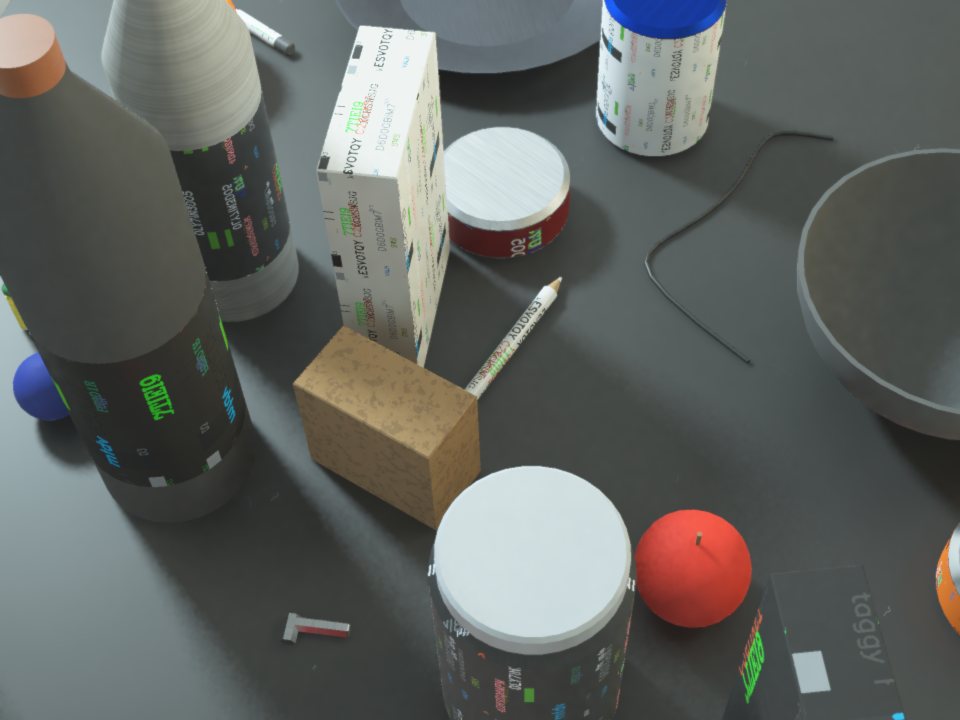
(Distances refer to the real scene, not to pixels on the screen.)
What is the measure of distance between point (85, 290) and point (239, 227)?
19.2 centimetres

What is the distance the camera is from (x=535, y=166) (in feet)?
2.833

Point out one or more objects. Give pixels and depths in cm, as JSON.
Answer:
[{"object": "box", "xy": [389, 425], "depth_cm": 70.9}, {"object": "can", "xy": [657, 73], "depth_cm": 84.7}]

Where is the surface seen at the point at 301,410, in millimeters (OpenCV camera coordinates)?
(-95, 27, 745)

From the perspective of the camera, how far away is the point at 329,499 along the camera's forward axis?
775 millimetres

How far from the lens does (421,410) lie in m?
0.714

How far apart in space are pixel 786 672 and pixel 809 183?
17.34 inches

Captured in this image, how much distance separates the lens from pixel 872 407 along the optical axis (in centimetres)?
74.8

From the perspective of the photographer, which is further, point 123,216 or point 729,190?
point 729,190

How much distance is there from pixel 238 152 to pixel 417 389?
158 millimetres

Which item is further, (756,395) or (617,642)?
(756,395)

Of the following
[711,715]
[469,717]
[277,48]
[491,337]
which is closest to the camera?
[469,717]

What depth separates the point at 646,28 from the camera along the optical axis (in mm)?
824

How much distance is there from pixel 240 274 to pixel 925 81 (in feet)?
1.577

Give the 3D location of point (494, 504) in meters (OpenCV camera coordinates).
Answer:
(0.006, 0.062, 0.596)

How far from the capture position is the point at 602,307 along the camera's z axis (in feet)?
2.771

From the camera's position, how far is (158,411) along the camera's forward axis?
0.681 meters

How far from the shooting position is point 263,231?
79.6 cm
